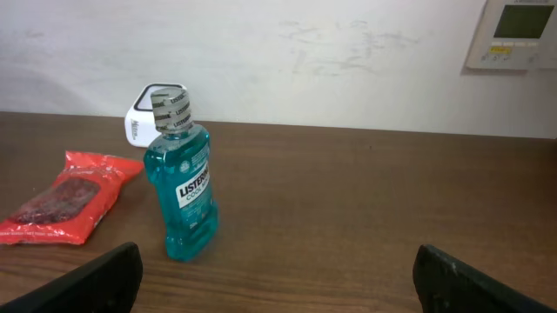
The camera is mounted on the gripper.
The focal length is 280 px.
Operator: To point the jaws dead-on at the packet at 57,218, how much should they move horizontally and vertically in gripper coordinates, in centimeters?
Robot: 24.3 centimeters left and 12.0 centimeters down
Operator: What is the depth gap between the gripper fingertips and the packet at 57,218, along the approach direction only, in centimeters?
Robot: 17.8 centimeters
